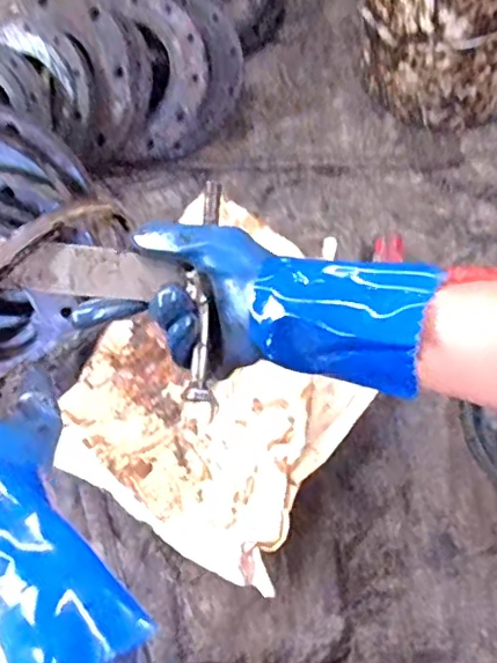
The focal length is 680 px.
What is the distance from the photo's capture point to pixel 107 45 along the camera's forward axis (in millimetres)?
895

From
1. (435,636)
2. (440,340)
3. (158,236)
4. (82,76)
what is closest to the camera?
(440,340)

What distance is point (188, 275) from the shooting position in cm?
45.7

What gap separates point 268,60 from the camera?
1003mm

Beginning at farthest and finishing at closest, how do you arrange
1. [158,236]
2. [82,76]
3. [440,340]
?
[82,76]
[158,236]
[440,340]

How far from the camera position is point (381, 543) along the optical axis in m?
0.777

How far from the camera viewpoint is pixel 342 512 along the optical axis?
0.789 metres

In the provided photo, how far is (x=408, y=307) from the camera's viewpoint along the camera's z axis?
15.58 inches

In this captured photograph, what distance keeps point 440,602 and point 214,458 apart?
0.973ft

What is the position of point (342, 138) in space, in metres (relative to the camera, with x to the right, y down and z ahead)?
(0.132, -0.271, 0.950)

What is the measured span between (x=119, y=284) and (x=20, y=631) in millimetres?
222

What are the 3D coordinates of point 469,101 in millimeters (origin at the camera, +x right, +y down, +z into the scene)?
(290, -302, 884)

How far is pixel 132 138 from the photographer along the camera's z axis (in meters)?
0.915

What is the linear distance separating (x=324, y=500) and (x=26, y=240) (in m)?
0.492

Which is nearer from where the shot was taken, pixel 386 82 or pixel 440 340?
pixel 440 340

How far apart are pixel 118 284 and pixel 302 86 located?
64.6cm

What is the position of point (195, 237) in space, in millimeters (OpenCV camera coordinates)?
(-35, -61, 442)

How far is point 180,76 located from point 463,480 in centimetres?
64.0

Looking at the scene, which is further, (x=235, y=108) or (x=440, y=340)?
(x=235, y=108)

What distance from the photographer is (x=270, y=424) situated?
763 millimetres

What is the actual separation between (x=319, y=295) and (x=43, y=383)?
0.179 meters

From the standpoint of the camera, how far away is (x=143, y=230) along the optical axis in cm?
45.1

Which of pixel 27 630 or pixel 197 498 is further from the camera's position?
pixel 197 498
